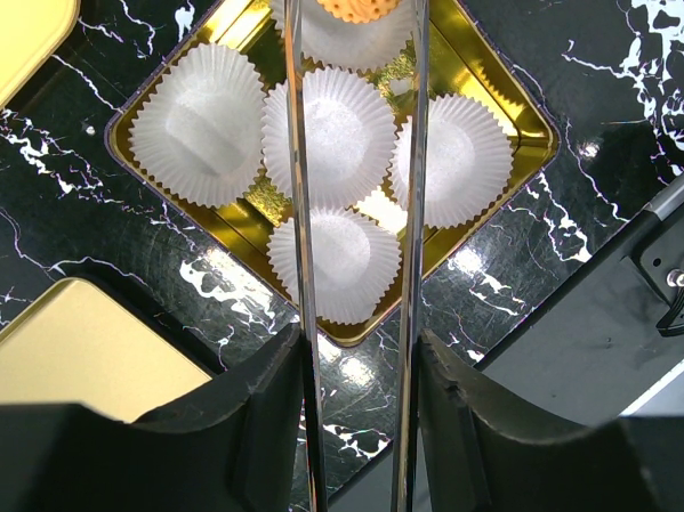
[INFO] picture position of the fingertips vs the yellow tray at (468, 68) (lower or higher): lower
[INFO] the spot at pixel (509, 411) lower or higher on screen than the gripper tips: lower
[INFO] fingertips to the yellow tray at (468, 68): 0.186 m
